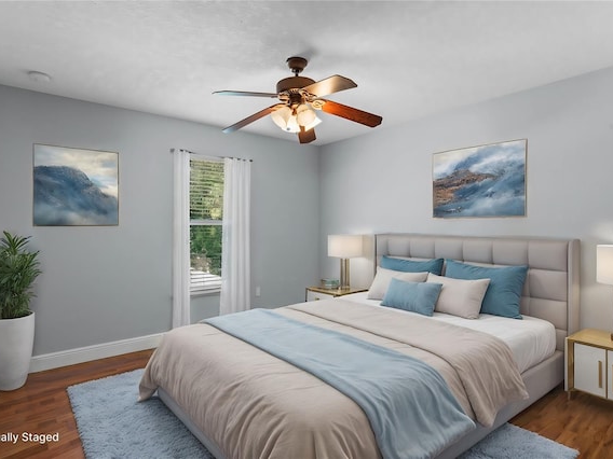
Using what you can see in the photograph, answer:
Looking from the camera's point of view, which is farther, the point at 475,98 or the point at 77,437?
the point at 475,98

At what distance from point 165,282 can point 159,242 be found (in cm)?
46

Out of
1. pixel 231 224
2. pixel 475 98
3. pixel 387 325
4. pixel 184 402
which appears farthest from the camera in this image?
pixel 231 224

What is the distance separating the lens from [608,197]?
302 centimetres

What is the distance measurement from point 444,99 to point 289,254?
282 centimetres

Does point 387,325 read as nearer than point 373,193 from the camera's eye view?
Yes

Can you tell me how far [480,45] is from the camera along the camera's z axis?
8.62 ft

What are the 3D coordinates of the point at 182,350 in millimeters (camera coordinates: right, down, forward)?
(-839, 824, 2580)

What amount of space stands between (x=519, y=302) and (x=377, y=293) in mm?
1283

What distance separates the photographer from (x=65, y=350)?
3663mm

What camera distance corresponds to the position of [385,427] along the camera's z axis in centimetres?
172

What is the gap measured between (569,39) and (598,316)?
7.03 ft

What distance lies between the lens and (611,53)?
2.75 meters

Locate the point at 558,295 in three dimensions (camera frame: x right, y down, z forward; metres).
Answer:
(2.11, 0.56, 3.19)

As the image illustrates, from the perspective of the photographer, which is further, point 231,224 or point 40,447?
point 231,224

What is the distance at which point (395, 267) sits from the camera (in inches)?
163

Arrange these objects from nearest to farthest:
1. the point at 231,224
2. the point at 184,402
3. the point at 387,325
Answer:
the point at 184,402
the point at 387,325
the point at 231,224

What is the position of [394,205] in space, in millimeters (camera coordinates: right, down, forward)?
(1082, -299, 4691)

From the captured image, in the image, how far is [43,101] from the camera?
11.6ft

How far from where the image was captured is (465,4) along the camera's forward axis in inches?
84.7

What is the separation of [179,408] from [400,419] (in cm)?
150

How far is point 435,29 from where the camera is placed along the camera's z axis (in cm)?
242

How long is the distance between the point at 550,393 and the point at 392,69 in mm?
2869
